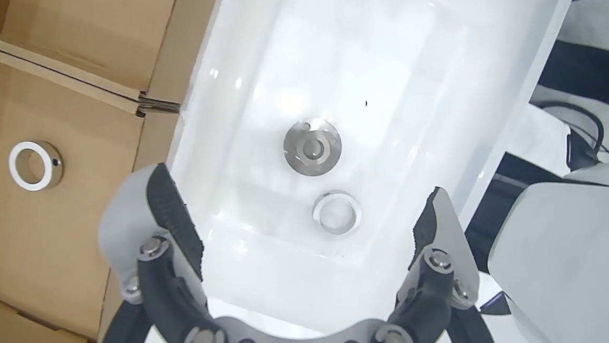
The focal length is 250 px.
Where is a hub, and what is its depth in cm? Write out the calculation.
Location: (312, 147)
Opposite edges: (285, 156), (340, 138)
Apparent span = √((340 − 285)² + (156 − 138)²) = 58 px
True span ≈ 5.5 cm
Depth = focal length × true span ÷ apparent span = 250 × 5.5 ÷ 58 = 23.7 cm
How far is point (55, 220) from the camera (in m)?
0.26
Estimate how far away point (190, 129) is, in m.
0.24
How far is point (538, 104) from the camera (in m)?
0.93
